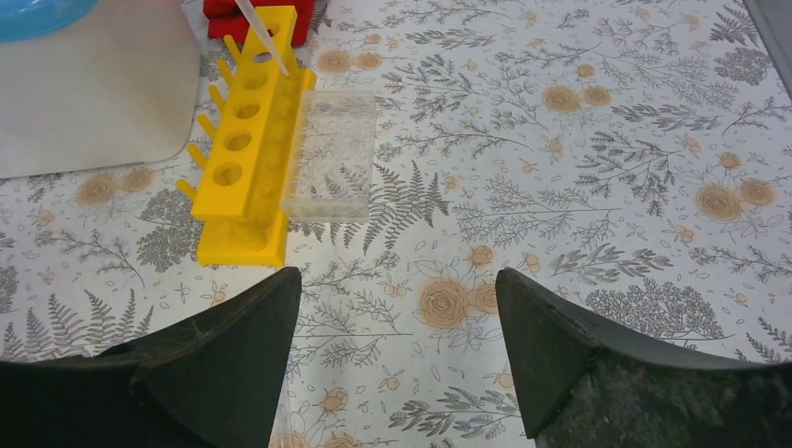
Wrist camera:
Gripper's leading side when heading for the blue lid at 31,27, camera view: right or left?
Left
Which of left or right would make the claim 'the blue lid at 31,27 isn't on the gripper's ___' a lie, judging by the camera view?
Left
